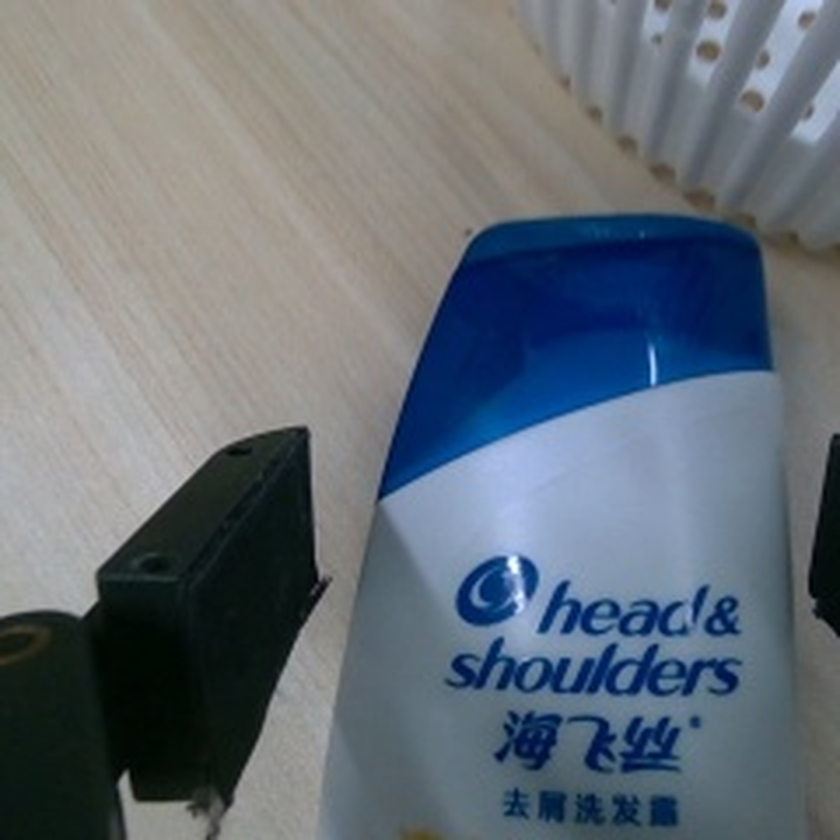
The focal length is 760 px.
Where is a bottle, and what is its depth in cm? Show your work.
Position in the image: (589, 593)
Edge pixels: (372, 526), (785, 526)
Apparent size = 785 - 372 = 413 px
True size ≈ 5.1 cm
Depth = focal length * true size / apparent size = 760 * 5.1 / 413 = 9.4 cm
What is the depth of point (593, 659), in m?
0.09
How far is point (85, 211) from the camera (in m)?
0.14
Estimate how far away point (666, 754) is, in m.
0.08
